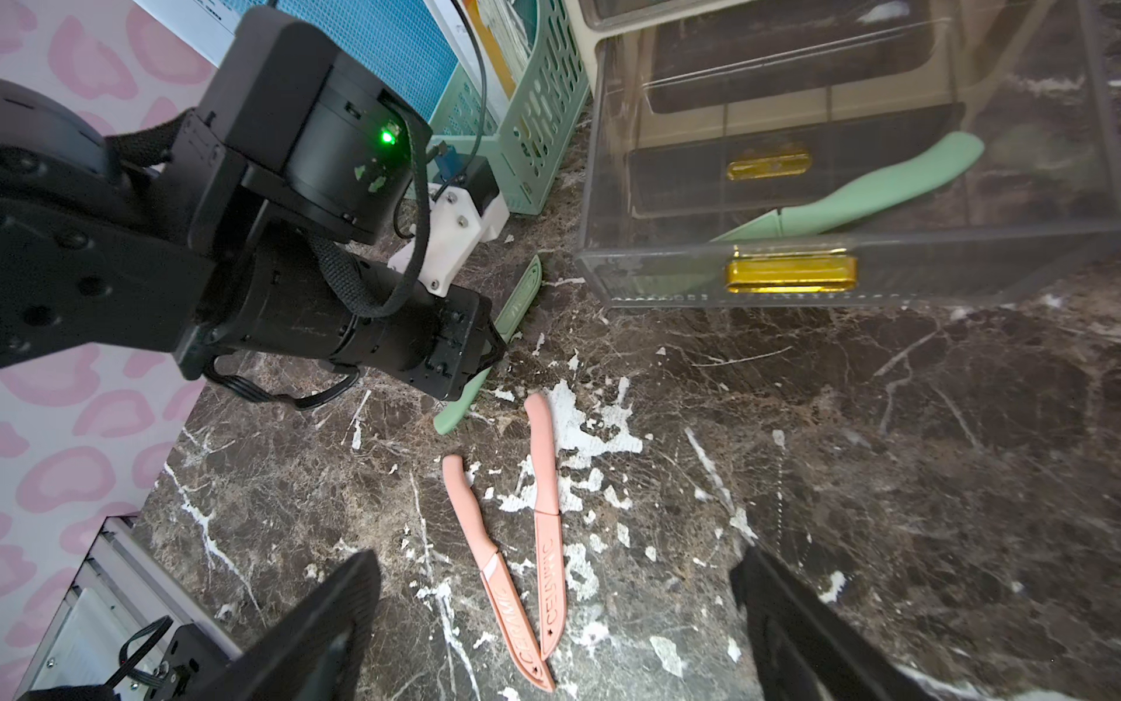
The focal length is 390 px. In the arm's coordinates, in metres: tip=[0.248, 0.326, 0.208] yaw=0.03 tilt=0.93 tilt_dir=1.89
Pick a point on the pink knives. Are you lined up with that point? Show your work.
Pink knives: at (545, 504)
Spot straight below the gripper: (664, 552)
Error right in the picture ≈ -0.082 m
Error up in the picture ≈ 0.028 m
Picture right, in the arm's axes = (cos(yaw), sin(yaw)) = (cos(0.03), sin(0.03)) = (1.000, 0.030)
Picture up, in the arm's axes = (-sin(yaw), cos(yaw)) = (-0.030, 1.000)
Move = error right × picture right + error up × picture up = -0.082 × (1.000, 0.030) + 0.028 × (-0.030, 1.000) = (-0.083, 0.026) m
Target = tip + move = (0.248, 0.326) + (-0.083, 0.026) = (0.165, 0.352) m
Length of the move = √((-0.083)² + 0.026²) = 0.087 m
Lined up (within 0.02 m)? 0.087 ≥ 0.02, so no
